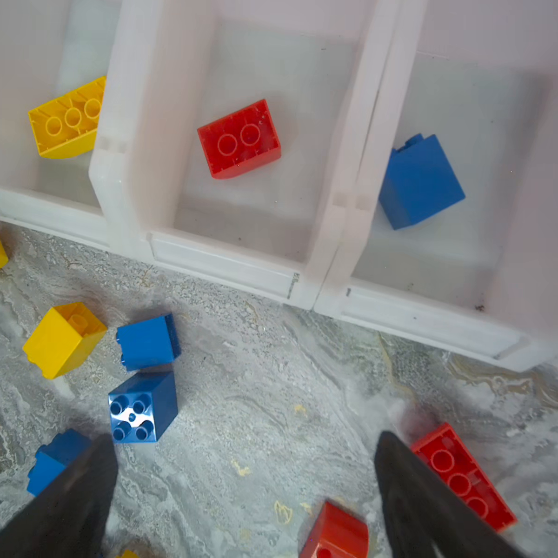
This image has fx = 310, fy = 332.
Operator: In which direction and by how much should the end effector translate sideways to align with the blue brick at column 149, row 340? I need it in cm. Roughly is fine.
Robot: left by 7
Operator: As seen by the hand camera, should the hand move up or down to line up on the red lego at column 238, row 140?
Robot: up
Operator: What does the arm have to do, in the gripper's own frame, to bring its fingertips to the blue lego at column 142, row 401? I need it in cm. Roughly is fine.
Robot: left by 6, down by 7 and forward by 8
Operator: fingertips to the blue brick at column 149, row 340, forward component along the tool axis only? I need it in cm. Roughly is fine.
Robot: 12
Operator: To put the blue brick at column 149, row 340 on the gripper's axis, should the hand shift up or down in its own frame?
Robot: down
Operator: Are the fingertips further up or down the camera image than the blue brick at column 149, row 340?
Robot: down
